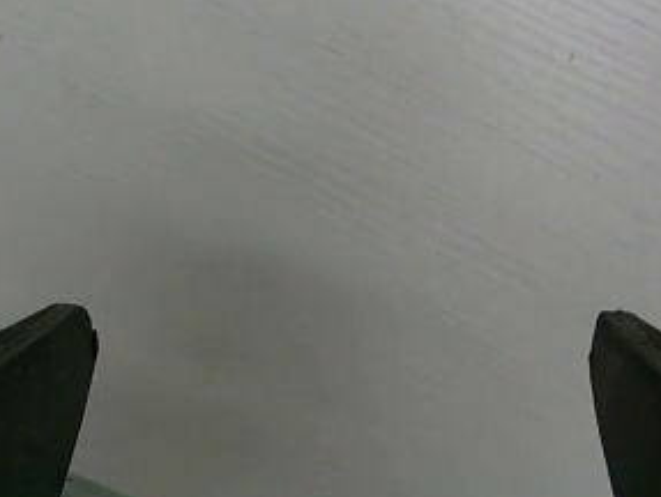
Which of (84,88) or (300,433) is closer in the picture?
(84,88)

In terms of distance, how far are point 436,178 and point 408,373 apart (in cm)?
7.0

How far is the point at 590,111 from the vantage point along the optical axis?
294 millimetres

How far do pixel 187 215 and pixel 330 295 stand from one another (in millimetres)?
56

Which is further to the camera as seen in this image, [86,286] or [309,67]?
[86,286]

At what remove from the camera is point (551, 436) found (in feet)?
1.061

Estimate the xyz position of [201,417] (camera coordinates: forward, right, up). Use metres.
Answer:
(0.327, -0.046, -0.060)

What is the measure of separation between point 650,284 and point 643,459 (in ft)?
0.656

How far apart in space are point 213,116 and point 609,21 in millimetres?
133

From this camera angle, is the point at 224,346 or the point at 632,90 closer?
the point at 632,90

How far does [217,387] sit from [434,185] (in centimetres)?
10.5

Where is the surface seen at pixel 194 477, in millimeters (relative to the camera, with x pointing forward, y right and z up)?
(333, -49, -83)

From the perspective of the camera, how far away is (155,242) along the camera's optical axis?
0.311 metres

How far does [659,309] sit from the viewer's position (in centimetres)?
31.0

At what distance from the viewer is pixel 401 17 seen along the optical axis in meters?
0.289

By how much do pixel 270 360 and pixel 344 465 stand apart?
4.8 cm

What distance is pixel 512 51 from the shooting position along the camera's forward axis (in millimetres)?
290

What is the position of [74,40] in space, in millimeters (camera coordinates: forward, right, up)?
(295, -83, 68)

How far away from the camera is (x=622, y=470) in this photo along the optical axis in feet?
0.430

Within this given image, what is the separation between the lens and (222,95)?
298 millimetres

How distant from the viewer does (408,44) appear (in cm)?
29.1
